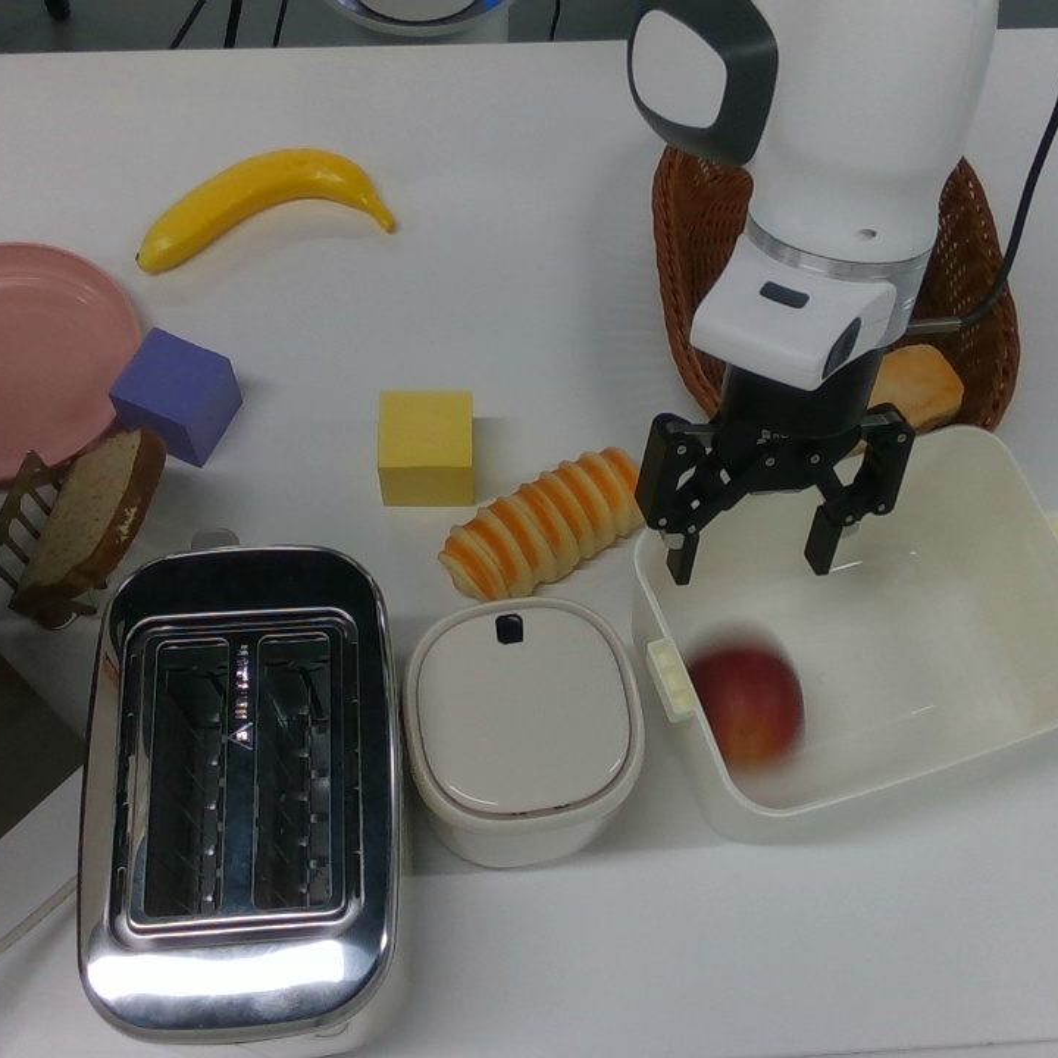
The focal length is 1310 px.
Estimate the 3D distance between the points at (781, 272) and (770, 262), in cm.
0.8
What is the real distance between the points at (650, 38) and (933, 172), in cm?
14.8
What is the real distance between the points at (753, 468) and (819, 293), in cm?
12.4
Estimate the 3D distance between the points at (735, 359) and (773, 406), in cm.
6.9
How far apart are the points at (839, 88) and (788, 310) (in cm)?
9.5
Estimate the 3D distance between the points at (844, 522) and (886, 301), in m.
0.171
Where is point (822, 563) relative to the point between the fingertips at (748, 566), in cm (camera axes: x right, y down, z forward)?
4.2, -0.2, -0.4
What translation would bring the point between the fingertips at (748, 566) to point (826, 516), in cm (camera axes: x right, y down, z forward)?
4.2, -2.9, -1.4
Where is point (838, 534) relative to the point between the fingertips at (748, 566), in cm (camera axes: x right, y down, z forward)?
4.8, -1.9, -1.7
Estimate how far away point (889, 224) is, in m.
0.578
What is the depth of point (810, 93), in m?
0.555
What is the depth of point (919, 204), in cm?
58.1
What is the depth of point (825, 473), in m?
0.701
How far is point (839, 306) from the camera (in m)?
0.583
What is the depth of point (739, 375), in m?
0.660
